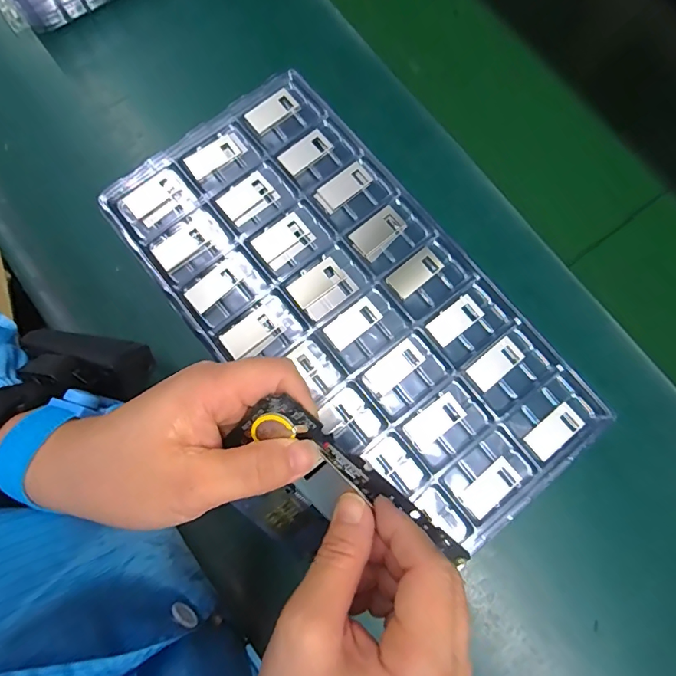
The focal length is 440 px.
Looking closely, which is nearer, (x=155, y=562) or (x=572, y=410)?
(x=155, y=562)

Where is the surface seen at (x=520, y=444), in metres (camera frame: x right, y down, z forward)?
(0.136, 0.079, 0.324)

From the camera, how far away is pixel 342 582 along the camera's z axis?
6.66 inches

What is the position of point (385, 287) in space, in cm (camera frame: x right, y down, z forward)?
(3.8, -4.0, 34.4)

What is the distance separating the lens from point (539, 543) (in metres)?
0.320

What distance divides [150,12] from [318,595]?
1.614ft

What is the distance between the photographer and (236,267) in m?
0.347

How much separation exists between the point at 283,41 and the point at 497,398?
1.179 feet

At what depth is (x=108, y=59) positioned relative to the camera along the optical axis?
394mm

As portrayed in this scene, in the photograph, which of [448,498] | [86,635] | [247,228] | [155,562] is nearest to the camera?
[86,635]

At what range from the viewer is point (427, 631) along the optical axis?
0.146 metres

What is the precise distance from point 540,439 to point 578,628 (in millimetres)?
129

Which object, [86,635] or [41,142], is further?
[41,142]

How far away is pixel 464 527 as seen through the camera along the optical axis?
0.310 meters

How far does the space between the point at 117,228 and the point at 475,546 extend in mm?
358

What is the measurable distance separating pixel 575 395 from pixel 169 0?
1.627ft

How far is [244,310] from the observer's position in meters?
0.337

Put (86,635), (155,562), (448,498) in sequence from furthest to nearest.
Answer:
(448,498), (155,562), (86,635)

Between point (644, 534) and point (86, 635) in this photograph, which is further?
point (644, 534)

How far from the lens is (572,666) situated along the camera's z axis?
0.980 ft

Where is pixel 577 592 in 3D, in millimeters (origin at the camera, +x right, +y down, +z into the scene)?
(169, 180, 308)

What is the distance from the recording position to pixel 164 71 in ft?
1.248

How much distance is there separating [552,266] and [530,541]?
0.712 ft
